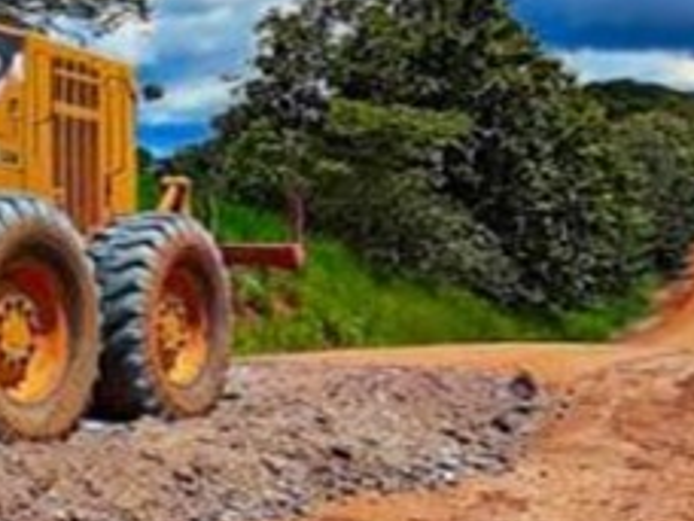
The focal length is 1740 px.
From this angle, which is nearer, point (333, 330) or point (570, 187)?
point (333, 330)

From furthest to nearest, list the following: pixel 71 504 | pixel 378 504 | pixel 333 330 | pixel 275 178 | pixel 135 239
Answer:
pixel 275 178 → pixel 333 330 → pixel 135 239 → pixel 378 504 → pixel 71 504

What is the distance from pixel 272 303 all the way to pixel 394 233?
6.33 meters

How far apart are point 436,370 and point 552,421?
1821 mm

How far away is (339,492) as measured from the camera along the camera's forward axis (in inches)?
270

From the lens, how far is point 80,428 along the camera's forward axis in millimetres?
7354

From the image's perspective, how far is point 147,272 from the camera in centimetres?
778

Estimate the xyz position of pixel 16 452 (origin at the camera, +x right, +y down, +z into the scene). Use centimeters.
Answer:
(-112, 65, 587)

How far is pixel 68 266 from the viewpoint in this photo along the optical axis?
23.0 ft

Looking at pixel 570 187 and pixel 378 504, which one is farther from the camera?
pixel 570 187

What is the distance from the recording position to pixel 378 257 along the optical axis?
25.1 metres

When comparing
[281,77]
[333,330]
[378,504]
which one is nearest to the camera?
[378,504]

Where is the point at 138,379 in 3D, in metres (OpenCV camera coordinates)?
(-0.92, 0.52, 7.69)

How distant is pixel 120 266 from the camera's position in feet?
25.6

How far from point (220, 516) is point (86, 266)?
159 cm

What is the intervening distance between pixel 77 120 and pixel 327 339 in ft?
37.6

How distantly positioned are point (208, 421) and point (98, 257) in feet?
2.95

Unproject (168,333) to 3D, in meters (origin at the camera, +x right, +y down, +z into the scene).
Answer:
(-0.86, 0.35, 8.35)

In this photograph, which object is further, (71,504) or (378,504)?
(378,504)

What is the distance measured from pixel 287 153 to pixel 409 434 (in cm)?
1724

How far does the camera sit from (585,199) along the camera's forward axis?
32.9m

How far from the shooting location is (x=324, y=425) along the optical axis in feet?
25.8

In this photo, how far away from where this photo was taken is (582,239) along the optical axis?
33009 millimetres
